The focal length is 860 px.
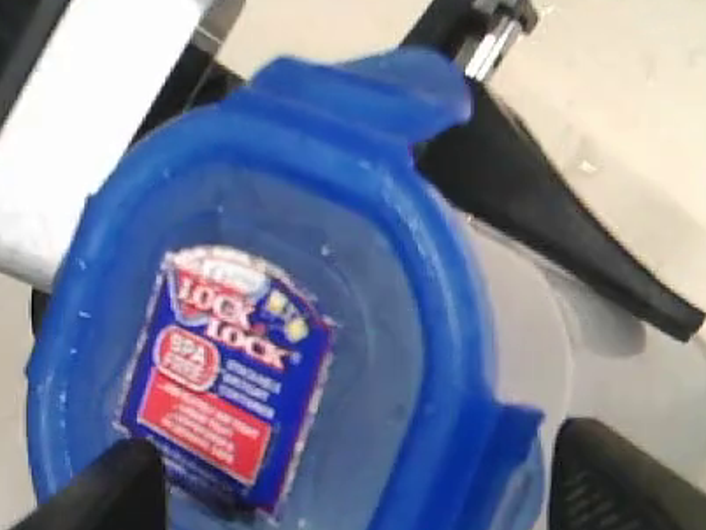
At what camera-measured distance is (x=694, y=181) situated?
286 mm

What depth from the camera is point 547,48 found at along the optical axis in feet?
1.06

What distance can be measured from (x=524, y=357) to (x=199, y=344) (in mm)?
51

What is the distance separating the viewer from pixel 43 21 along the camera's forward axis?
0.16 m

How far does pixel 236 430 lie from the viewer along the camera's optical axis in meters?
0.13

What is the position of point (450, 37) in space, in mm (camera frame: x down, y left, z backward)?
(-51, -22, -197)

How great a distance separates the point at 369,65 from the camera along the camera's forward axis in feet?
0.46

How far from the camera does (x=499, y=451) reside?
11.4 cm

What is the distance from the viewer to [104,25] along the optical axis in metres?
0.16

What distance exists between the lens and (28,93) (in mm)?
161

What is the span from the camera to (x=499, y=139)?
188mm

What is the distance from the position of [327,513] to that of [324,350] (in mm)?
23

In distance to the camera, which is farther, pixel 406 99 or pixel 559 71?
pixel 559 71

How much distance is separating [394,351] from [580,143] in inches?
8.29

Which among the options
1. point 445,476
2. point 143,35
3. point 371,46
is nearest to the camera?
point 445,476

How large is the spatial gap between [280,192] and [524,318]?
42mm

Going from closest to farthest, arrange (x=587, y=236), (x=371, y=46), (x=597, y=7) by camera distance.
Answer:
(x=587, y=236)
(x=597, y=7)
(x=371, y=46)

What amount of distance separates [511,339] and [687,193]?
0.607ft

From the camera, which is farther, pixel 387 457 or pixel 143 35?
pixel 143 35

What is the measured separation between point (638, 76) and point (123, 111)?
0.20 metres

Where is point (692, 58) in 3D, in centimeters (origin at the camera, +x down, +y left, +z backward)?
(-6.8, -11.2, -29.5)

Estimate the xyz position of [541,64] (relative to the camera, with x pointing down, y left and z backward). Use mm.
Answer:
(-73, -69, -323)
